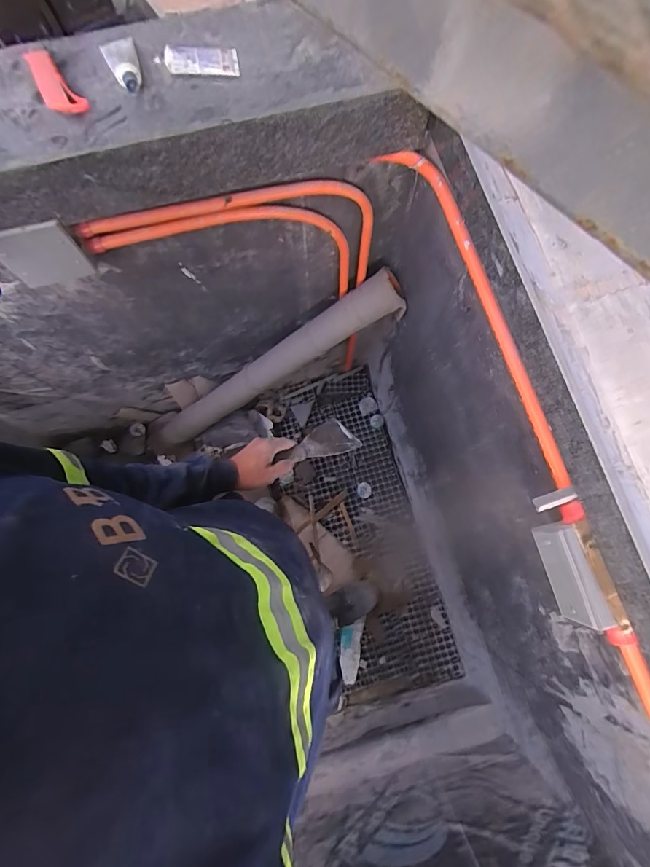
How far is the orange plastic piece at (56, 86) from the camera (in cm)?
49.6
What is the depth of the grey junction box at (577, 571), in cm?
49.9
